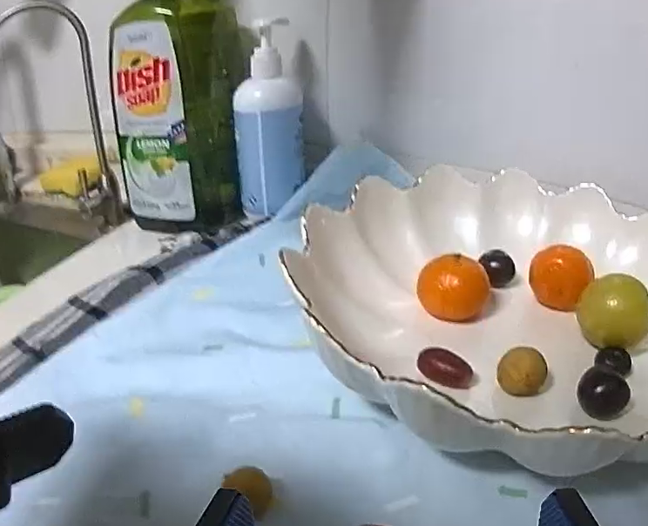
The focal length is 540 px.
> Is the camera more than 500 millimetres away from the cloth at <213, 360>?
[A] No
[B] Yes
[A]
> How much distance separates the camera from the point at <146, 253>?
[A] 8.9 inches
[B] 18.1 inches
[B]
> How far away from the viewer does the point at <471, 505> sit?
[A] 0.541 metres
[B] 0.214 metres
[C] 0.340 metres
[B]
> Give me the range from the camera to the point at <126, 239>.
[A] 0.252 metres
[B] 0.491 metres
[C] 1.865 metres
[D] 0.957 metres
[B]
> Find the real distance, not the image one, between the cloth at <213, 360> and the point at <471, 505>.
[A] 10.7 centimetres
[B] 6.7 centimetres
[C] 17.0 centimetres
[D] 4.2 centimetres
[C]
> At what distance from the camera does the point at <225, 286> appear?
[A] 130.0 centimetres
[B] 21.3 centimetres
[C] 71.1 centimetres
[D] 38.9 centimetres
[D]
